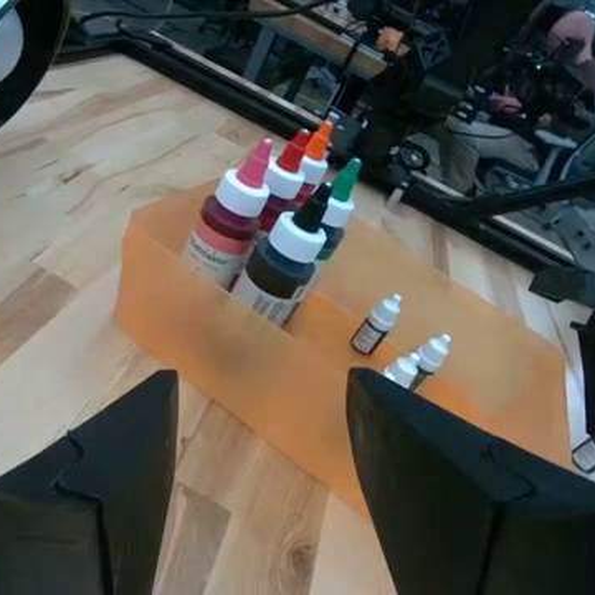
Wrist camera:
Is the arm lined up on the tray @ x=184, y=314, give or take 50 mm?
No.
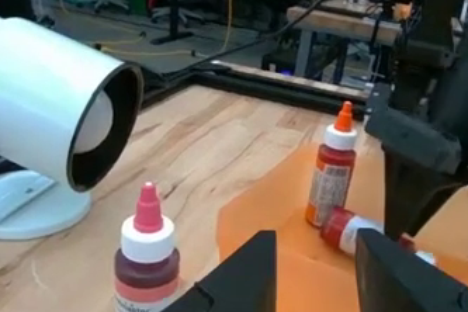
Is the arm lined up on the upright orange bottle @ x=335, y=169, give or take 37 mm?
No.
